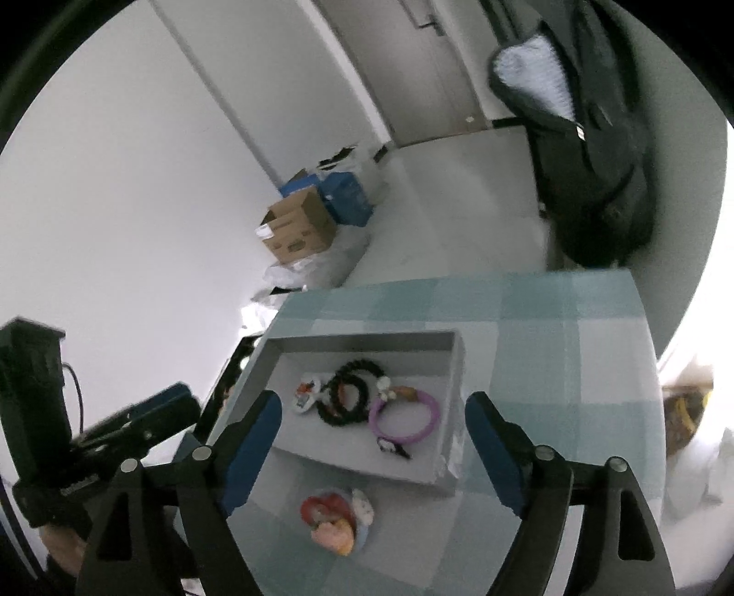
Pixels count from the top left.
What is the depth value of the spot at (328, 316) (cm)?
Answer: 34.4 cm
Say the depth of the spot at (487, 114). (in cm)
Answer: 166.1 cm
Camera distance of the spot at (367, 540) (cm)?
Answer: 15.7 cm
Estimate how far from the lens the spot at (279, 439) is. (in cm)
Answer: 24.9 cm
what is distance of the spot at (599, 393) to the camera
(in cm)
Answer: 15.1 cm
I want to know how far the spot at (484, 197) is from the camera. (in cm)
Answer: 113.8 cm
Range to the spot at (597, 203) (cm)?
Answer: 27.8 cm
